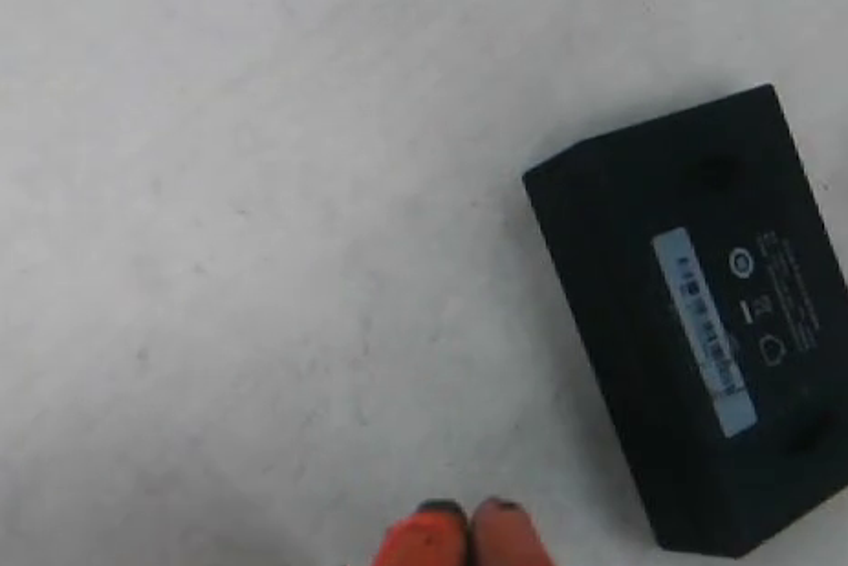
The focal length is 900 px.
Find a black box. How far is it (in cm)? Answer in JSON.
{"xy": [693, 255], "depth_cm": 16.9}
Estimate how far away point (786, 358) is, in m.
0.176
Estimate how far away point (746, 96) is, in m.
0.182
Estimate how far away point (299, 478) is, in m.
0.150
